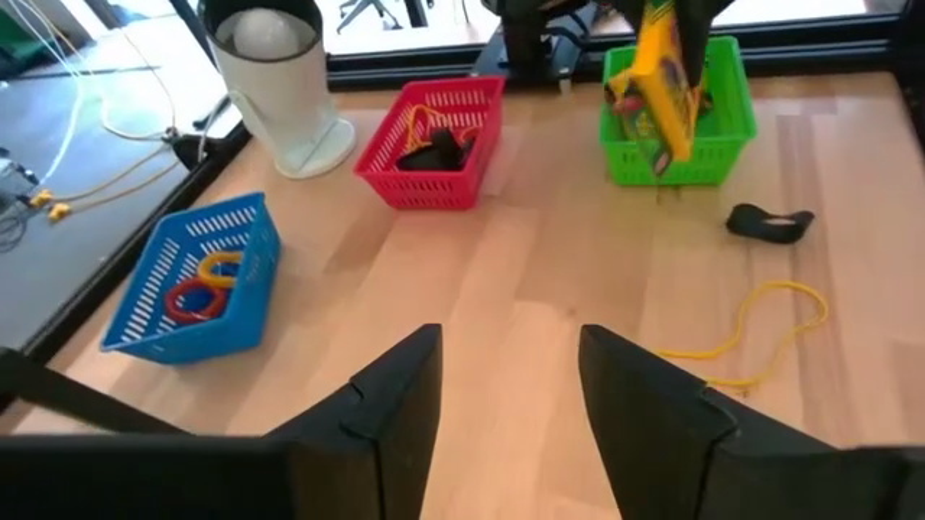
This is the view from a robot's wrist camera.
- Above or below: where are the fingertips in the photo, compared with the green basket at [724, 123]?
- Below.
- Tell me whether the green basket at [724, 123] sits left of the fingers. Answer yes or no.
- no
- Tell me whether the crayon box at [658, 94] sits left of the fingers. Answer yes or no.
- no
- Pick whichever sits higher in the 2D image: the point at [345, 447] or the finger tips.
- The finger tips.
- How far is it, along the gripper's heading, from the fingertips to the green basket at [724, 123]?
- Approximately 33.4 cm.
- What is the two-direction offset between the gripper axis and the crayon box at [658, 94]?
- Right: 9.3 cm, up: 5.6 cm.
